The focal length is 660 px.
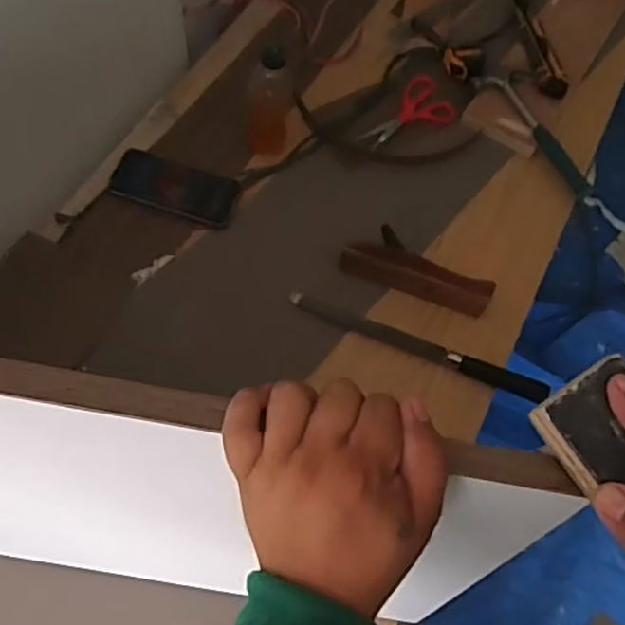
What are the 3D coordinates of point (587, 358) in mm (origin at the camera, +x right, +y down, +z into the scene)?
(655, 111, 1574)

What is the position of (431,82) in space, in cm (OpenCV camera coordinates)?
(18.1, -35.0, 101.8)

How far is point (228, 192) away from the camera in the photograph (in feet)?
2.841

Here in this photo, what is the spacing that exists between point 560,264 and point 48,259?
1166 millimetres

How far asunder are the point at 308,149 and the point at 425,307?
296 millimetres

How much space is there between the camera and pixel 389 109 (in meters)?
1.001

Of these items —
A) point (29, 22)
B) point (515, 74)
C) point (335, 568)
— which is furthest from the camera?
point (515, 74)

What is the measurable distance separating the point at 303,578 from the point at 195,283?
1.954 feet

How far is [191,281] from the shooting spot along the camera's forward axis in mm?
869

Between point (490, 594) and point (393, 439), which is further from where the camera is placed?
point (490, 594)

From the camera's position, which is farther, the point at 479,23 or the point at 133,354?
the point at 479,23

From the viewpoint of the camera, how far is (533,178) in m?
0.956

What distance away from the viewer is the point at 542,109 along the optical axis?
1.012m

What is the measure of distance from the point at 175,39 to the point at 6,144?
0.998 ft

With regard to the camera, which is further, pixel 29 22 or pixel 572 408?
pixel 29 22

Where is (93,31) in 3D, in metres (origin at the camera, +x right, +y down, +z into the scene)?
(-0.281, -0.360, 0.862)

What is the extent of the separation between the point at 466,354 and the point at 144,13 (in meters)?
0.623

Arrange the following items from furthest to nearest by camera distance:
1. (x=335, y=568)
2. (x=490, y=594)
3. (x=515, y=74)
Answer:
(x=490, y=594) → (x=515, y=74) → (x=335, y=568)

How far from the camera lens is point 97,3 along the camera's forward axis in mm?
855

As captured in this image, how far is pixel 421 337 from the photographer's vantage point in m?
0.829

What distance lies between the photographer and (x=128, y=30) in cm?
89.8

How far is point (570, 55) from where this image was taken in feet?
3.504

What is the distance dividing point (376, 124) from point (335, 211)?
0.499ft
